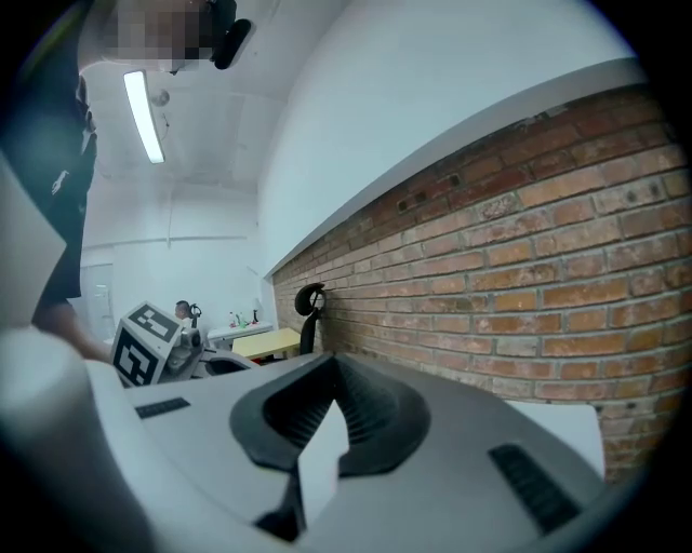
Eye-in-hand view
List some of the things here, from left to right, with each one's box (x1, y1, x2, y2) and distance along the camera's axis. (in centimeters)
- yellow table: [232, 328, 301, 359]; 113.8 cm
- black office chair: [294, 283, 325, 354]; 75.3 cm

